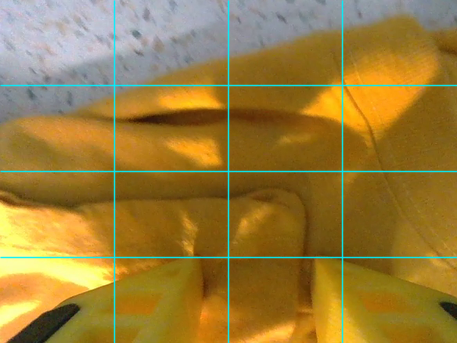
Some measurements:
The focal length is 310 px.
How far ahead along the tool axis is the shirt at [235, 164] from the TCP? About 1.3 centimeters, forward only.
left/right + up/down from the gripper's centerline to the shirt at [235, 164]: Move the gripper 0.6 centimeters to the left and 3.0 centimeters up.
